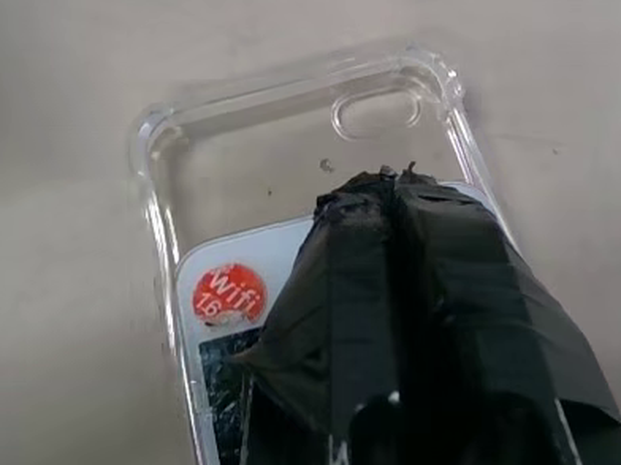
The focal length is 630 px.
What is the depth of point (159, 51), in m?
0.109
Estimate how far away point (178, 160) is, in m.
0.107
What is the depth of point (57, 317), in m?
0.097
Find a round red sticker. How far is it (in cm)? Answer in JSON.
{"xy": [228, 296], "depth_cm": 9.2}
